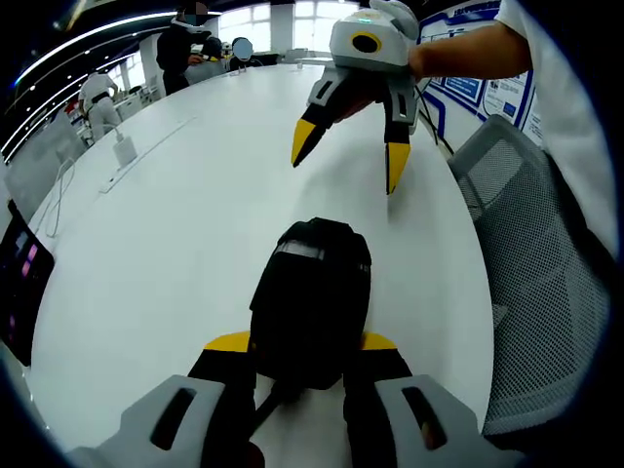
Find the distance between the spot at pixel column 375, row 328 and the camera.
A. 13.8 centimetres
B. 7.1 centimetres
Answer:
A
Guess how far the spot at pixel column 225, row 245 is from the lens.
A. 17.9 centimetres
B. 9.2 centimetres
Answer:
A
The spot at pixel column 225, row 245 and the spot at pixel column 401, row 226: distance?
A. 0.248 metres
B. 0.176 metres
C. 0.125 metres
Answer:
B
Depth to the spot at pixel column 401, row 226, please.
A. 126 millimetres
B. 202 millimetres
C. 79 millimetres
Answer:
B
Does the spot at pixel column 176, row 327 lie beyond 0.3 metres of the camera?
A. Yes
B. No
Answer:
B
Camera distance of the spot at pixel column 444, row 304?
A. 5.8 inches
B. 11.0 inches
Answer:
A
